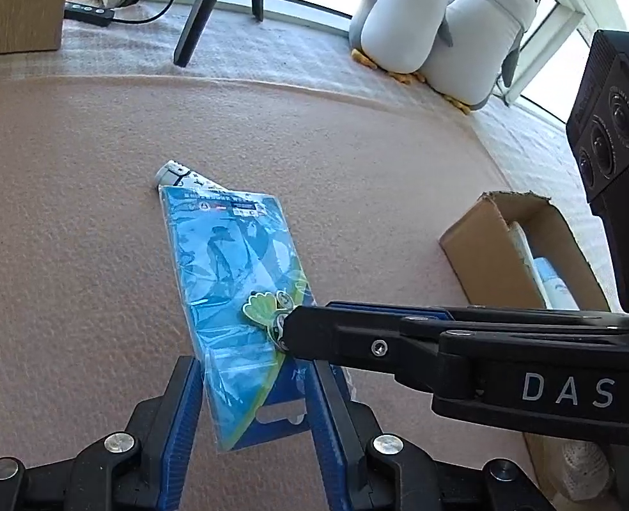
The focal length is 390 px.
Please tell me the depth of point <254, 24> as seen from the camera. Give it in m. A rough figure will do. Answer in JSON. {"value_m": 0.43}
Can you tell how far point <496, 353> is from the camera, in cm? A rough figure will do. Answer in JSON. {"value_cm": 7}
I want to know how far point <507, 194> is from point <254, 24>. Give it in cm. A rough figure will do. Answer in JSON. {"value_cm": 35}
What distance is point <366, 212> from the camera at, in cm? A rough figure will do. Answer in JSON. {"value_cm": 31}
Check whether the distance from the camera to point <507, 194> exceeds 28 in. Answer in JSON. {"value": false}
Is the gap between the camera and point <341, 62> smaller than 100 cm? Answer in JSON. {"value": true}
